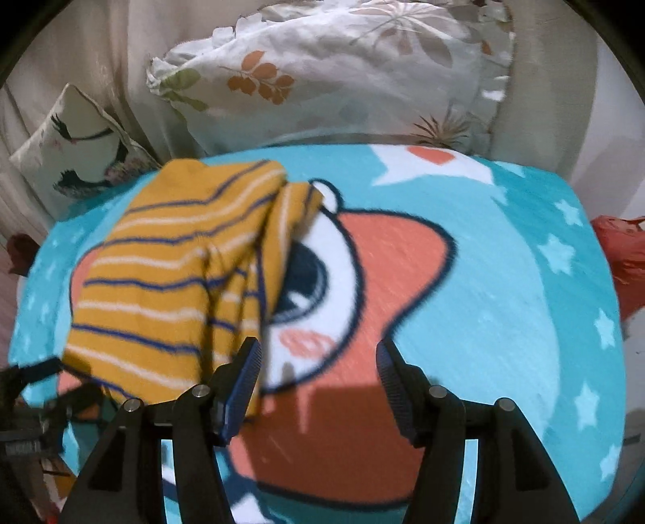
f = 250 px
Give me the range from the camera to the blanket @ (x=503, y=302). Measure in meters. Close to 0.158m.
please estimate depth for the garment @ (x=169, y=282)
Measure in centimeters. Close to 15.2cm.
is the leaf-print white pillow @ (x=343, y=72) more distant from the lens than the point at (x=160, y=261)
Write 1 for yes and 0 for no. 1
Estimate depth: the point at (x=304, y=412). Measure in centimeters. 14.6cm or so.
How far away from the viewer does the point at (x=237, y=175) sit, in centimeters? The point at (x=237, y=175) sits about 20.3cm away.
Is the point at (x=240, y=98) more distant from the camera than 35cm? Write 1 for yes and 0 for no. 0
